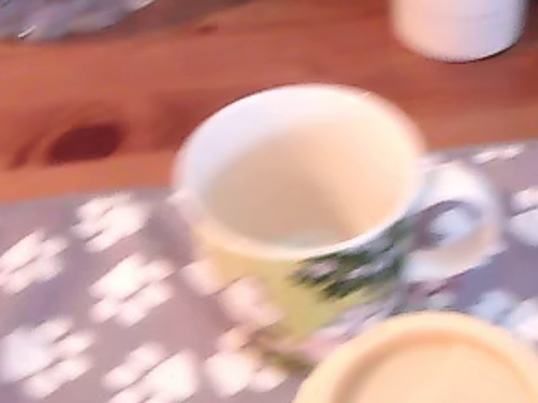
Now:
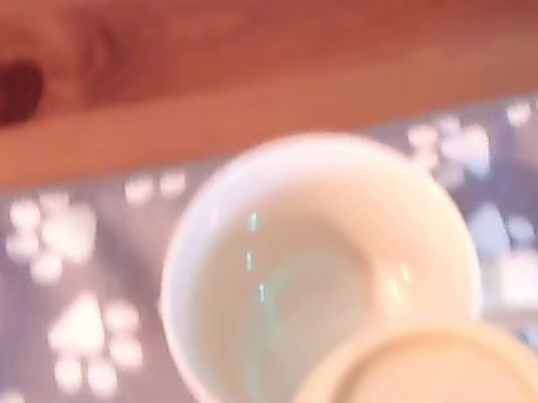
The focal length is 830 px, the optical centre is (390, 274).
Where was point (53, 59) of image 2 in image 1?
[133, 123]
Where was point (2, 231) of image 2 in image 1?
[74, 216]
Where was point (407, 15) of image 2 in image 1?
[402, 100]
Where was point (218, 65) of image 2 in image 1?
hidden
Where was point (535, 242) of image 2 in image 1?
[495, 237]
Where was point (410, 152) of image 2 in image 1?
hidden
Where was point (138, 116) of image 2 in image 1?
hidden
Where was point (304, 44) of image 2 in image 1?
hidden
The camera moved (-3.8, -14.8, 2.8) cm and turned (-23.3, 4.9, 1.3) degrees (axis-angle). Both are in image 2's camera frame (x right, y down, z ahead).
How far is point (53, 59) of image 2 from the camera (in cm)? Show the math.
Same point in image 1: (133, 123)
Lens distortion: small
With the camera's turn undone = (133, 123) rotated by (23.3, -4.9, -1.3) degrees = (-13, -283)
Disparity in y = -283 - 59 = -342 px
Pixels from centre = -283 - 274 = -557 px
Depth = (focal length * move down - pixels from centre * move ahead) / disparity = (830 * (-14.8) - (-557) * 2.8) / (-342) = (-12284 - (-1559.6)) / (-342) = -10724.4 / (-342) = 31.4 cm
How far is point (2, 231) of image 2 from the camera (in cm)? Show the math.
Same point in image 1: (74, 216)
Lens distortion: small
With the camera's turn undone = (74, 216) rotated by (23.3, -4.9, -1.3) degrees = (-62, -155)
Disparity in y = -155 - 231 = -386 px
Pixels from centre = -155 - 274 = -429 px
Depth = (focal length * move down - pixels from centre * move ahead) / disparity = (830 * (-14.8) - (-429) * 2.8) / (-386) = (-12284 - (-1201.2)) / (-386) = -11082.8 / (-386) = 28.7 cm
